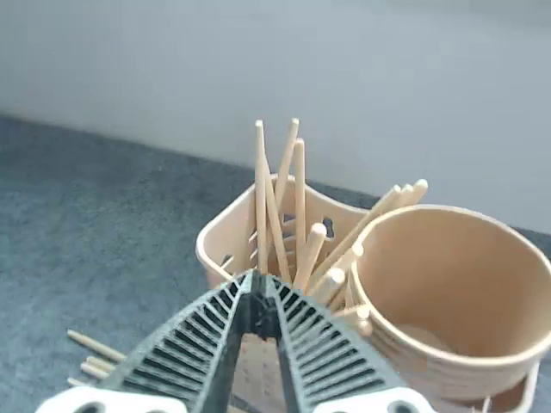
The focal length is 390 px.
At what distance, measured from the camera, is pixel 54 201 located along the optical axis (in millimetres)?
418

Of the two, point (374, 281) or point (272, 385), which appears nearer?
point (374, 281)

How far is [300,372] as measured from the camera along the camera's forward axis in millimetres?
85

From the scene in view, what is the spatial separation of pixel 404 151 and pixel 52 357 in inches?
14.24

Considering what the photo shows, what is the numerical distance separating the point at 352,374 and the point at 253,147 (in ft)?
1.286

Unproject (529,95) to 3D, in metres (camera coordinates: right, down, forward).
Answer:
(0.205, -0.093, 0.326)

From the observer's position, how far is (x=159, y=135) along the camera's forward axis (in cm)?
48.8

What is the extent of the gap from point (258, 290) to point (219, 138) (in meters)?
0.367

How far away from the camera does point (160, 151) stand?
0.492 meters

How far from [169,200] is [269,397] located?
0.815 feet

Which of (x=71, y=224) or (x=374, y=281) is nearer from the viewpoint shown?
(x=374, y=281)

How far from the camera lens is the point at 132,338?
31.1cm

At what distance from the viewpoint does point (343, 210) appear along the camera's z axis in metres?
0.208

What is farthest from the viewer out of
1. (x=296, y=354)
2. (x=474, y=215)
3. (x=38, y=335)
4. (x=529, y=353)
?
(x=38, y=335)

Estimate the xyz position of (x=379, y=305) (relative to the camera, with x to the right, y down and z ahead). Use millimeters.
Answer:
(49, 52, 204)

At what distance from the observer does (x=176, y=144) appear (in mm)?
492

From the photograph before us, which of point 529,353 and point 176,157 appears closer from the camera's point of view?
point 529,353

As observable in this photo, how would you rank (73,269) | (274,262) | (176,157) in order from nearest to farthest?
(274,262), (73,269), (176,157)

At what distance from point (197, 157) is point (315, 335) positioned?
420mm

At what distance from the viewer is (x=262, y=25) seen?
356 millimetres

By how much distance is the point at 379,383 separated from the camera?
8.2 centimetres

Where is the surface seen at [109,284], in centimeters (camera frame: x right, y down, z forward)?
(-15.6, 6.9, 34.6)

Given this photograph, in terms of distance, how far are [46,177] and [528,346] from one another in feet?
1.576
